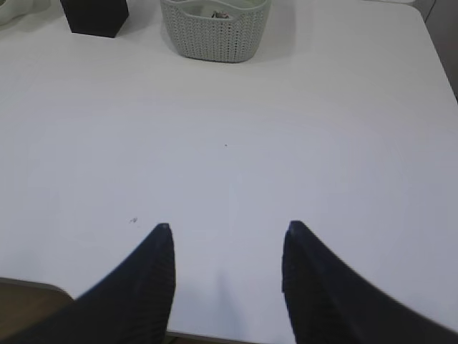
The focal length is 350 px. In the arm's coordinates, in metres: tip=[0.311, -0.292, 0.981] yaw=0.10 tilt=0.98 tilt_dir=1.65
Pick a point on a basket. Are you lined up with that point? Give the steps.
Basket: pixel (213, 29)
Spot straight below the gripper: (216, 319)
Offset right in the image ≈ -0.004 m
Offset up in the image ≈ 0.354 m
Image right, in the arm's axes = (cos(yaw), sin(yaw)) = (cos(0.10), sin(0.10)) = (0.995, 0.100)
Image up, in the arm's axes = (-sin(yaw), cos(yaw)) = (-0.100, 0.995)
Move = offset right × image right + offset up × image up = -0.004 × (0.995, 0.100) + 0.354 × (-0.100, 0.995) = (-0.039, 0.352) m
Target = tip + move = (0.311, -0.292) + (-0.039, 0.352) = (0.272, 0.060) m
Distance to move = √((-0.039)² + 0.352²) = 0.354 m
Lined up (within 0.02 m)? 0.354 ≥ 0.02, so no
